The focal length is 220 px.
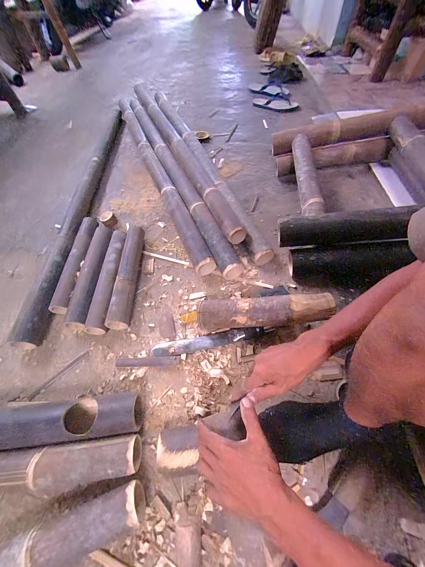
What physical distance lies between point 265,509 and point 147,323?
0.46 m

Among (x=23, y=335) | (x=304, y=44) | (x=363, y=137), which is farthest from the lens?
(x=304, y=44)

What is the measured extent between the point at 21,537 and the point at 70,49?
8.760 feet

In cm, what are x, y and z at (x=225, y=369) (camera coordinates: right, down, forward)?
(3.2, 21.4, 55.0)

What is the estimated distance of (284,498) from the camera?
281 mm

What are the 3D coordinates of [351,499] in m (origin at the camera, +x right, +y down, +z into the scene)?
(0.247, 0.384, 0.393)

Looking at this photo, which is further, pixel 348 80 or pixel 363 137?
pixel 348 80

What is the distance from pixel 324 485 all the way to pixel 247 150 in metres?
1.27

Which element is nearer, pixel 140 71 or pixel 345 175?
pixel 345 175

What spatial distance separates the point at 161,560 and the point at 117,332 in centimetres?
44.9

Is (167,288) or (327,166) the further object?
(327,166)

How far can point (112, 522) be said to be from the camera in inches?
14.35

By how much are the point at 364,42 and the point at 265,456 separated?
2.39 meters

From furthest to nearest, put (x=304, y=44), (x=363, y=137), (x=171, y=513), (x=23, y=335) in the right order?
(x=304, y=44), (x=363, y=137), (x=23, y=335), (x=171, y=513)

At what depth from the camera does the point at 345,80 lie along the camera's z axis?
1.52 m

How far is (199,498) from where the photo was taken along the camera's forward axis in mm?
418

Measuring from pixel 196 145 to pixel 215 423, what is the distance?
108.9 cm

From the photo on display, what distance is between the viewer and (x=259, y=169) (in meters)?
1.03

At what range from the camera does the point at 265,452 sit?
32.4 cm

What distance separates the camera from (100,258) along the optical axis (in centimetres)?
74.2

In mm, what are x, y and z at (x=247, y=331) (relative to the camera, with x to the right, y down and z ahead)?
(92, 124, 576)

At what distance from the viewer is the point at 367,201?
87.2 cm

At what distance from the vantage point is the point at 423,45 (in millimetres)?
1258
